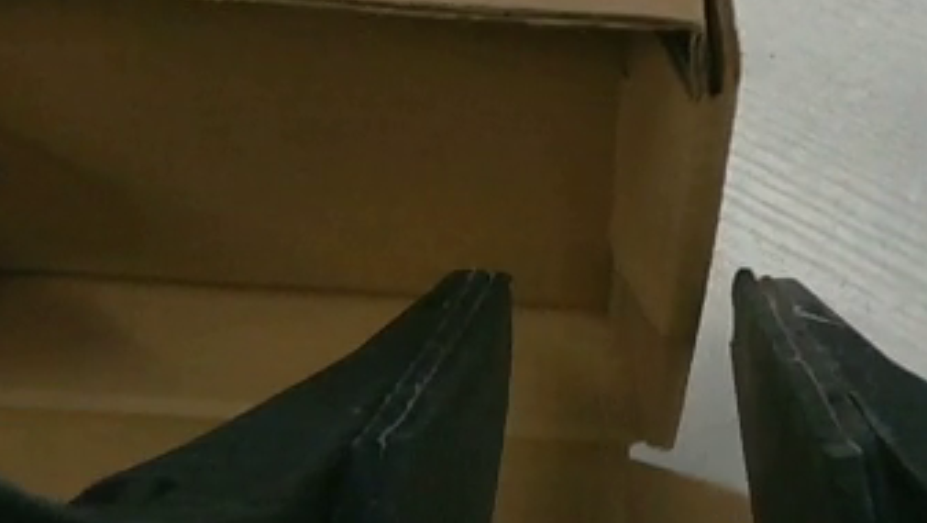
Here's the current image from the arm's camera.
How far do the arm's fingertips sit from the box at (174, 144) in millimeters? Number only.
65
